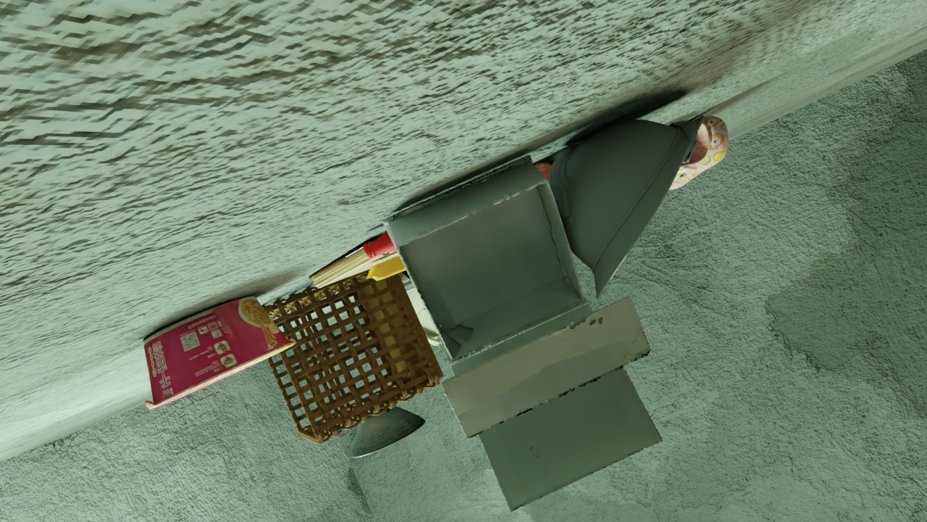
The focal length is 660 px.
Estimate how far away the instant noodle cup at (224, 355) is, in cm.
80.0
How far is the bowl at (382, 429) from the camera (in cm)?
112.5
